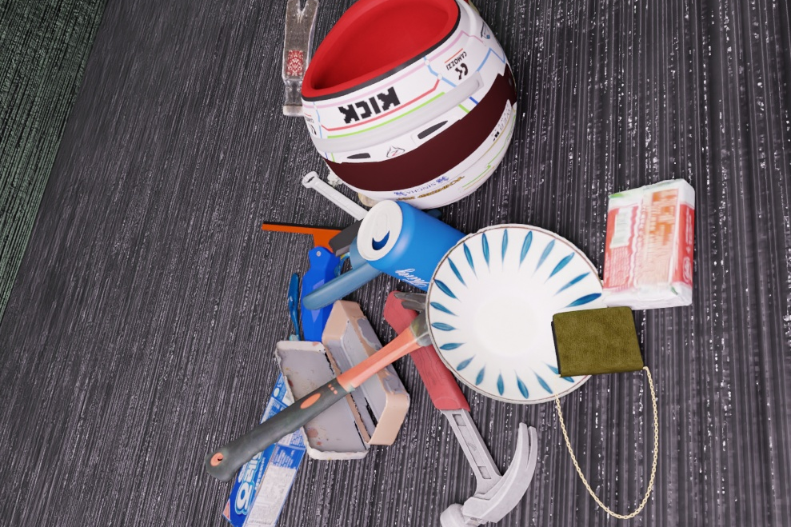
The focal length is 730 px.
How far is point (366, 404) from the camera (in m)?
0.85
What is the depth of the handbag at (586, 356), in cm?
64.4
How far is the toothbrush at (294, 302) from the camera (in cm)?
111.1
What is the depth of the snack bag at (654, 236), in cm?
67.7
